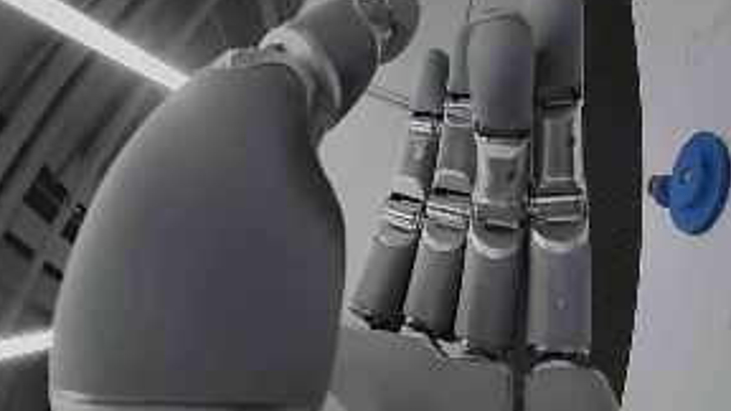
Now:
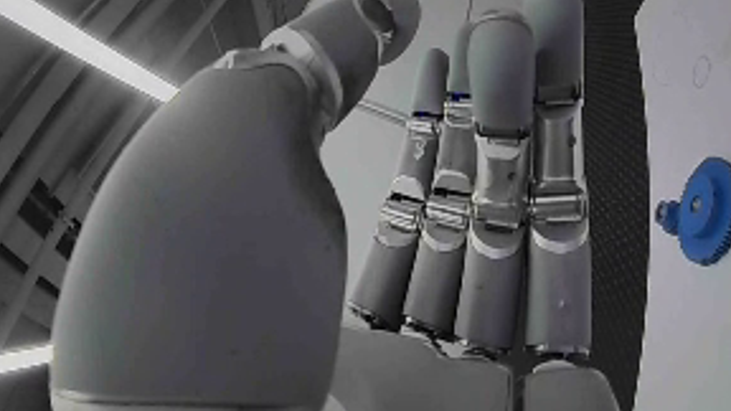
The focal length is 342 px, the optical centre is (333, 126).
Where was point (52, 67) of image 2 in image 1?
[56, 53]
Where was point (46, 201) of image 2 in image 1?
[52, 187]
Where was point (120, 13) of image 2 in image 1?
[123, 0]
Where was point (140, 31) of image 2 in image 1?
[144, 17]
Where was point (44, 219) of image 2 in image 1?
[49, 205]
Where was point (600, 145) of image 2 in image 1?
[597, 125]
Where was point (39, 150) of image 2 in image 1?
[44, 137]
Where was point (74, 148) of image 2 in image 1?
[79, 134]
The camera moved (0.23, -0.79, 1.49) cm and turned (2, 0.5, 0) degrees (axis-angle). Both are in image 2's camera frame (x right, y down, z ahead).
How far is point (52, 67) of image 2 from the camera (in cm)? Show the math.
Match in image 1: (56, 53)
Lens distortion: too large to triangulate
Depth by eye ≈ 167.8 cm
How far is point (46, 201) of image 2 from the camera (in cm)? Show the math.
Match in image 1: (52, 187)
Lens distortion: too large to triangulate
Depth by eye ≈ 188.1 cm
